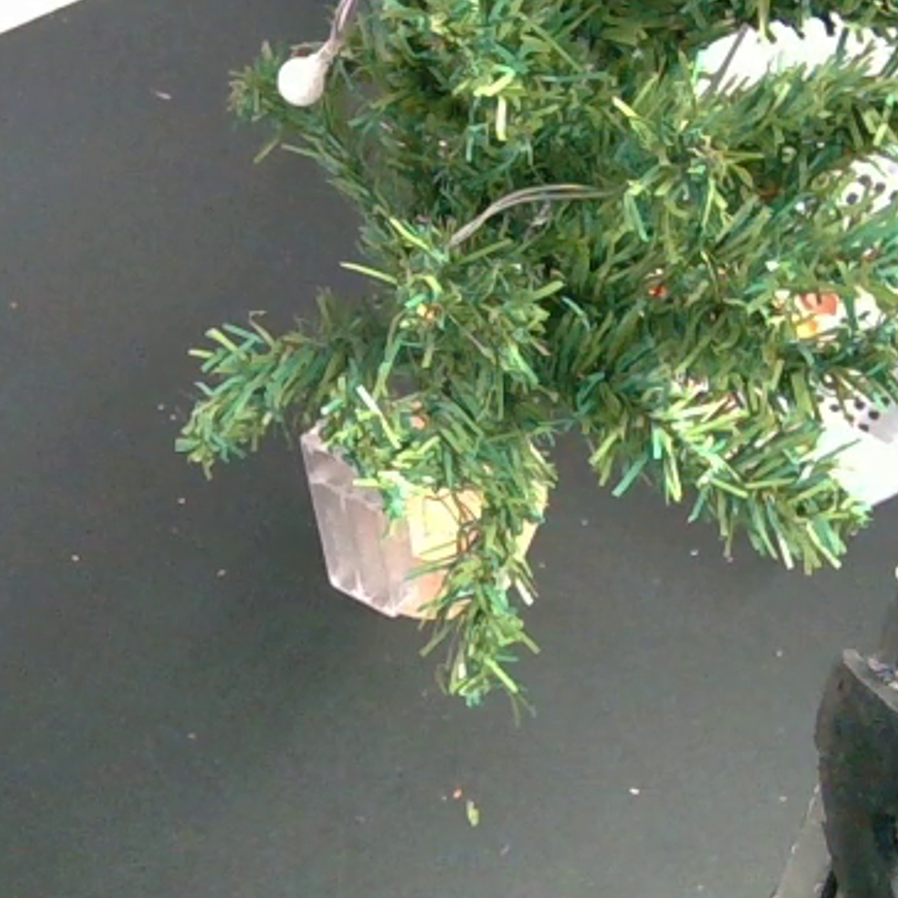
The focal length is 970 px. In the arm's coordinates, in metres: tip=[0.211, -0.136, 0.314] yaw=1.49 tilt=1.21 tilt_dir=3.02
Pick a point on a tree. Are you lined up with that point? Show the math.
Tree: at (605, 223)
Where the gripper would land if lowered straight down: below the picture
Error right in the picture: about 0.063 m
Error up in the picture: about 0.159 m
Picture right, in the arm's axes = (cos(yaw), sin(yaw)) = (cos(1.49), sin(1.49)) = (0.081, 0.997)
Picture up, in the arm's axes = (-sin(yaw), cos(yaw)) = (-0.997, 0.081)
Move = error right * picture right + error up * picture up = 0.063 * (0.081, 0.997) + 0.159 * (-0.997, 0.081) = (-0.153, 0.076) m
New position = tip + move = (0.211, -0.136) + (-0.153, 0.076) = (0.058, -0.060) m
Distance to move = sqrt((-0.153)^2 + 0.076^2) = 0.171 m
Lined up (within 0.02 m)? 0.171 >= 0.02, so no
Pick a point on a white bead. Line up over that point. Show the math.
White bead: at (299, 82)
Where the gripper would land if lowered straight down: below the picture
Error right in the picture: about -0.020 m
Error up in the picture: about 0.246 m
Picture right, in the arm's axes = (cos(yaw), sin(yaw)) = (cos(1.49), sin(1.49)) = (0.081, 0.997)
Picture up, in the arm's axes = (-sin(yaw), cos(yaw)) = (-0.997, 0.081)
Move = error right * picture right + error up * picture up = -0.020 * (0.081, 0.997) + 0.246 * (-0.997, 0.081) = (-0.247, 0.000) m
New position = tip + move = (0.211, -0.136) + (-0.247, 0.000) = (-0.036, -0.136) m
Distance to move = sqrt((-0.247)^2 + 0.000^2) = 0.247 m
Already lined up (within 0.02 m)? 0.247 >= 0.02, so no
